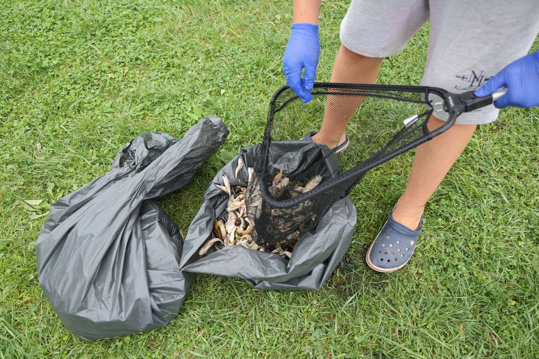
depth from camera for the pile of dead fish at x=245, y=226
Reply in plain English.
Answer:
Estimated at 1.29 m.
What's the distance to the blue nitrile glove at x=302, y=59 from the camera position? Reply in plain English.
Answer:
The depth is 0.98 m.
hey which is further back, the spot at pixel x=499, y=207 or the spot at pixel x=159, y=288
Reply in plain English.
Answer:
The spot at pixel x=499, y=207 sits farther back.
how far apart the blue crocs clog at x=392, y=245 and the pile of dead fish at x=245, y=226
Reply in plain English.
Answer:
Roughly 0.47 m.
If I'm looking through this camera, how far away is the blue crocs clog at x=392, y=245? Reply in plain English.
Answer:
It's about 1.25 m away.
